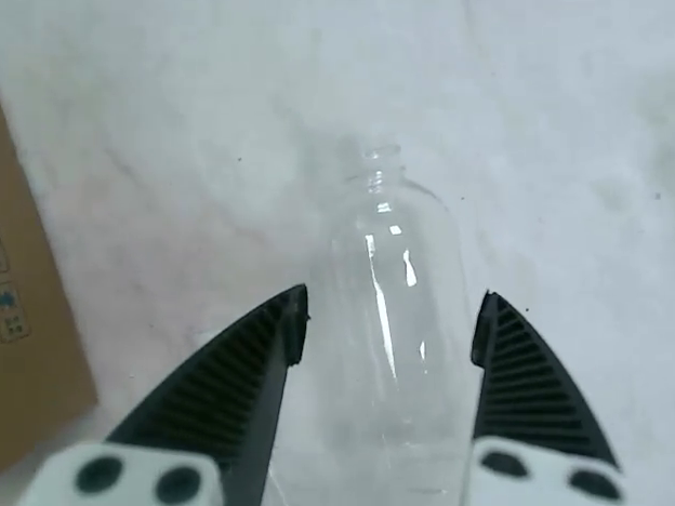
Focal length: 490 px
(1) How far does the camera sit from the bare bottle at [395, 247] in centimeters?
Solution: 17.4 cm
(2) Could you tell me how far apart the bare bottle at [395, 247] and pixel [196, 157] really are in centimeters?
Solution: 8.0 cm
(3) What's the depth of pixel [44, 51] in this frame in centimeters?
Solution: 18.3 cm
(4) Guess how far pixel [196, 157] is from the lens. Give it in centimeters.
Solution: 17.9 cm
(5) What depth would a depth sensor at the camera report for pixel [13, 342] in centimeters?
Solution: 16.9 cm
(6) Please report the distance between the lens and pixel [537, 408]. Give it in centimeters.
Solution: 9.0 cm
